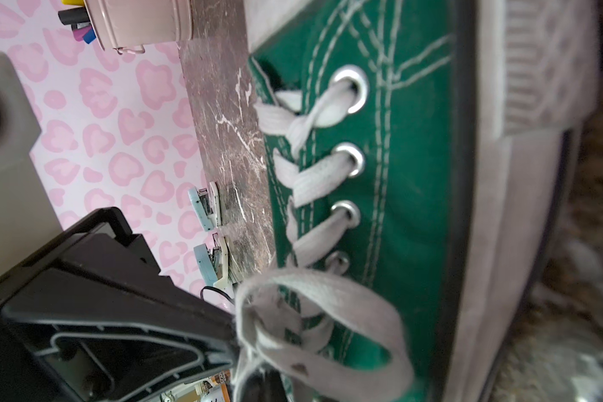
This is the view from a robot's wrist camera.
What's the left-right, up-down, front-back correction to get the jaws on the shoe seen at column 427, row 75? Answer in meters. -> 0.032 m right, 0.087 m up, 0.002 m back
